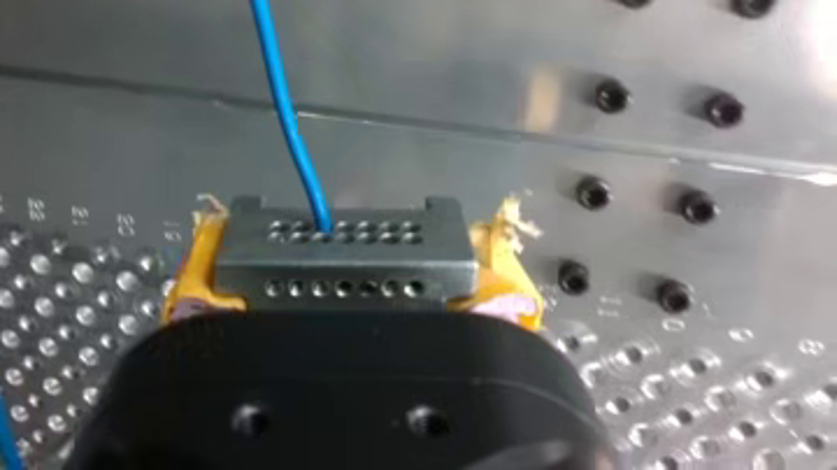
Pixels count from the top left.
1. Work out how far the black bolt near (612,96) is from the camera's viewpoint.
206 millimeters, roughly.
